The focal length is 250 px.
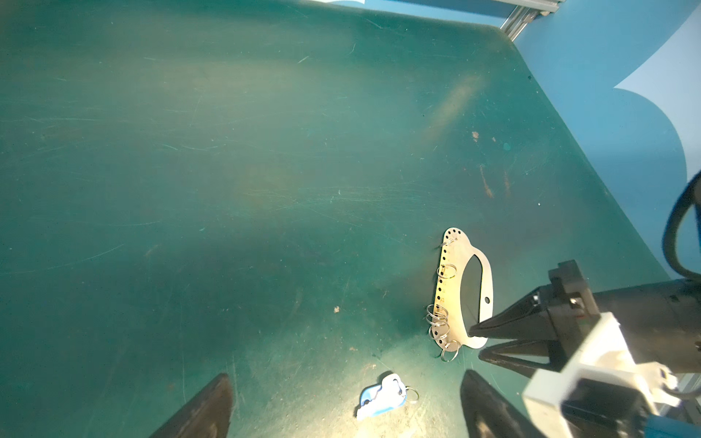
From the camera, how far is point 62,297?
18.7 cm

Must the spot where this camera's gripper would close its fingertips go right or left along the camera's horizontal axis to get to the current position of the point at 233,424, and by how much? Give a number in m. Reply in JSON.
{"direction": "left", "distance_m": 0.087}

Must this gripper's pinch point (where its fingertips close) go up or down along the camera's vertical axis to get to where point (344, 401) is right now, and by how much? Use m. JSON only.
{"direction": "down", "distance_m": 0.083}

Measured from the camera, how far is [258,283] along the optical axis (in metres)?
0.233

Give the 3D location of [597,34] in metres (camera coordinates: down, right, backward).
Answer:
(-0.371, 0.480, -0.470)

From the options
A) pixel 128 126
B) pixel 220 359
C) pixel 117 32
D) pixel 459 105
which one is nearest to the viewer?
pixel 220 359

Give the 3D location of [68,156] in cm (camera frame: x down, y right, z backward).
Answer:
(-7.3, -24.7, -22.0)

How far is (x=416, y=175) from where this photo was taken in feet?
1.113

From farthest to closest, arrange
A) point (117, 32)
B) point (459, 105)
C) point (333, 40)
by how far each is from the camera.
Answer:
point (459, 105) → point (333, 40) → point (117, 32)

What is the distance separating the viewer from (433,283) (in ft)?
0.956

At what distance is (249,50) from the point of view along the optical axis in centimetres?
32.3

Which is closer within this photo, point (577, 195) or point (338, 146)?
point (338, 146)

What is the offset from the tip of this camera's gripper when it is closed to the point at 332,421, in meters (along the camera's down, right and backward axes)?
(0.094, -0.011, -0.120)

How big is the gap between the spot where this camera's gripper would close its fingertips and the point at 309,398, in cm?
14.5

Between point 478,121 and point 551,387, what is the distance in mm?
409

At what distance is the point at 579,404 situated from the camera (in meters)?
0.128

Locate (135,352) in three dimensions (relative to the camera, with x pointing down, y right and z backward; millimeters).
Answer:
(78, -162, -189)

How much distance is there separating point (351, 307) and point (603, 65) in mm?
657

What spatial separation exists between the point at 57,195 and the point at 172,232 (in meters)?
0.091

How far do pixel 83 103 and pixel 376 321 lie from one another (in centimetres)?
35.0

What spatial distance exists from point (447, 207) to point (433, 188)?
0.031m

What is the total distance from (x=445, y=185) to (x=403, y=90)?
16.4cm

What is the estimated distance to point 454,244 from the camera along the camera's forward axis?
0.320m

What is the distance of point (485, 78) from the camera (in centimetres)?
47.7

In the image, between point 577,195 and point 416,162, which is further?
point 577,195

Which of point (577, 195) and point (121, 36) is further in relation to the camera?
point (577, 195)

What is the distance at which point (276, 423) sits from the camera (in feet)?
0.662
